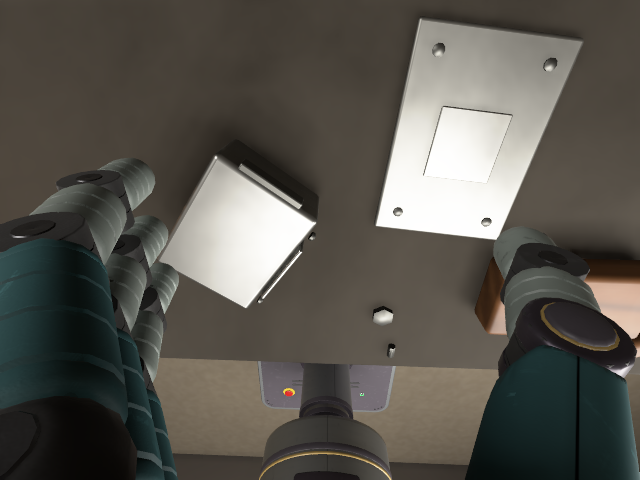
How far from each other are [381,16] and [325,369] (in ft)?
3.27

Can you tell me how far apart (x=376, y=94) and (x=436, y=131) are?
75 mm

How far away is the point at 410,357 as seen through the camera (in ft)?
1.70

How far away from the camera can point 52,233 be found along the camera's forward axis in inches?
3.94

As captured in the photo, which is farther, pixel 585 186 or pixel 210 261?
pixel 585 186

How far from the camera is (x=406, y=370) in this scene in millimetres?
1626

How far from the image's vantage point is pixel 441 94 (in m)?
0.32

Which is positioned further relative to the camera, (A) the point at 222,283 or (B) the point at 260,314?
(B) the point at 260,314

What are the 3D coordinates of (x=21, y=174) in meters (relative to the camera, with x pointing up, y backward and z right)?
(0.080, -0.385, -0.363)

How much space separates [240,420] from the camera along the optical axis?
187.1 cm

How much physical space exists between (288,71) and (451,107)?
6.75 inches

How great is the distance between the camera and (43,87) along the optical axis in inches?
13.31

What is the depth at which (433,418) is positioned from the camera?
1810 millimetres

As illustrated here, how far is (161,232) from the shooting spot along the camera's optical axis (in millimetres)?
198

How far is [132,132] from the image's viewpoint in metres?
0.36

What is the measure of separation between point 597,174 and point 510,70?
17.0 cm

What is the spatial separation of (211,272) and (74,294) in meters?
0.28

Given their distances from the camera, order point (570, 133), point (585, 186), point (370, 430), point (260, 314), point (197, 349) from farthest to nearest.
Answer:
point (370, 430) > point (197, 349) > point (260, 314) > point (585, 186) > point (570, 133)

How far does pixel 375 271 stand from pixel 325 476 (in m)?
0.55

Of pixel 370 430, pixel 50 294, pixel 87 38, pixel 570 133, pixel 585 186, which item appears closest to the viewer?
pixel 50 294

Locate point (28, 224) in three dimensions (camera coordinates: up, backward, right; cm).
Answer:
(0.5, -10.4, -9.5)

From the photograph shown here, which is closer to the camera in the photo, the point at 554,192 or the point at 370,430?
the point at 554,192

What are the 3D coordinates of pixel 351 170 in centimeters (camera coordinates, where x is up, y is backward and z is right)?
(8.1, -37.2, 3.7)
